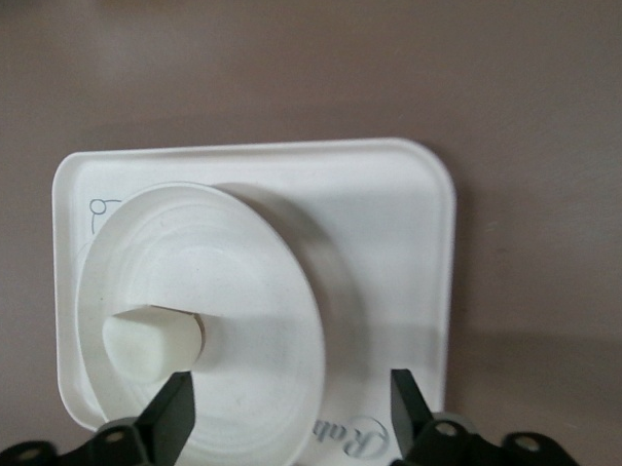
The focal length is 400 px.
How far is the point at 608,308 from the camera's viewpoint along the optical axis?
0.585ft

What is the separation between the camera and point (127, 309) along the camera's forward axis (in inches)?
12.20

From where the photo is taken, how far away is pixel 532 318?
0.630 ft

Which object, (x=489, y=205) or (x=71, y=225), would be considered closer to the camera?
(x=489, y=205)

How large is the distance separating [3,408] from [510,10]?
1.756ft

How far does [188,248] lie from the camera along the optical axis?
11.04 inches

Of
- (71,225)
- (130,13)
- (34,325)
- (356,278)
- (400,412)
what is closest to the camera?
(400,412)

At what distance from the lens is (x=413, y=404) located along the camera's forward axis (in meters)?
0.122

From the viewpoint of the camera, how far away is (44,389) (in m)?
0.368

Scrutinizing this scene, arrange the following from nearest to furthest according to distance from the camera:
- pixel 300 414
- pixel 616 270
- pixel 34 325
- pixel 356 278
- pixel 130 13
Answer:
pixel 616 270 → pixel 356 278 → pixel 300 414 → pixel 130 13 → pixel 34 325

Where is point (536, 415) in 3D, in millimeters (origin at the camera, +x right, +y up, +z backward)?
(112, -91, -194)

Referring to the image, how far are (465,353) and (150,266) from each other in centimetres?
22.4

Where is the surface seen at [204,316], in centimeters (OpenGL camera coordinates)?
(-7.5, -5.9, -27.8)

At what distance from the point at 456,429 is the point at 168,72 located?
28.0cm

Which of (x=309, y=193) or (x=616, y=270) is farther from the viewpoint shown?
(x=309, y=193)

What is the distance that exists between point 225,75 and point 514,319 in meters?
0.225

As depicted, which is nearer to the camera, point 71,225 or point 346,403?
point 346,403

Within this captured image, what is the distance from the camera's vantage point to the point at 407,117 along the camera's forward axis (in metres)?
0.212

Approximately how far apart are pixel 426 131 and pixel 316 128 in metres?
0.064

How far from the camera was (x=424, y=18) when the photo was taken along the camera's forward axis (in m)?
0.206

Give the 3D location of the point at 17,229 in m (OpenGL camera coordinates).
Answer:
(-0.271, 0.003, -0.370)

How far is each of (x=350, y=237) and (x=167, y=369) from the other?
14.3 centimetres

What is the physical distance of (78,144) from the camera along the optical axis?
327mm
